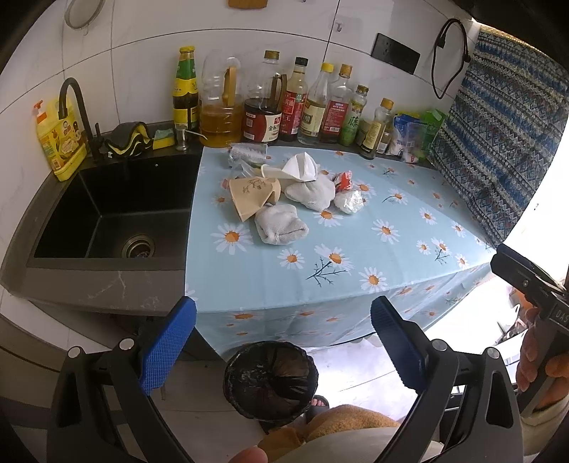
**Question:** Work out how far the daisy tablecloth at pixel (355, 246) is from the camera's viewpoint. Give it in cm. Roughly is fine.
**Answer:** I'd estimate 39 cm.

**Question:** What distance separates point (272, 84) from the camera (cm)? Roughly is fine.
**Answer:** Looks like 43 cm.

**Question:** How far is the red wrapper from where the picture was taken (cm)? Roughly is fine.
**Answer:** Roughly 42 cm from the viewpoint.

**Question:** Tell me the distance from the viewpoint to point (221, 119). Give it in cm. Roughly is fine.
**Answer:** Roughly 46 cm from the viewpoint.

